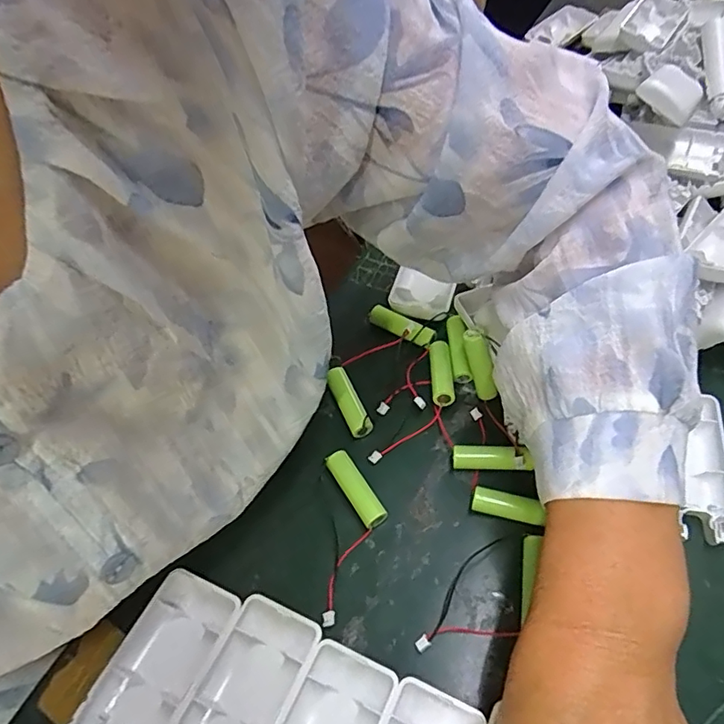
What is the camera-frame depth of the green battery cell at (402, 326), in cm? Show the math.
Opposite edges: (369, 312), (432, 340)
Actual size across the view ~ 4.9 cm
Apparent size = sqrt((432 - 369)**2 + (340 - 312)**2) = 69 px
Focal length ~ 520 px
Depth = focal length * actual size / apparent size = 520 * 4.9 / 69 = 36.9 cm
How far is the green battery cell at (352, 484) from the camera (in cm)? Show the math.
Opposite edges: (332, 453), (379, 524)
Actual size across the view ~ 5.2 cm
Apparent size = sqrt((379 - 332)**2 + (524 - 453)**2) = 85 px
Depth = focal length * actual size / apparent size = 520 * 5.2 / 85 = 31.8 cm
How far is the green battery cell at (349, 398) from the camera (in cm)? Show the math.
Opposite edges: (331, 367), (365, 435)
Actual size across the view ~ 5.1 cm
Apparent size = sqrt((365 - 331)**2 + (435 - 367)**2) = 76 px
Depth = focal length * actual size / apparent size = 520 * 5.1 / 76 = 34.9 cm
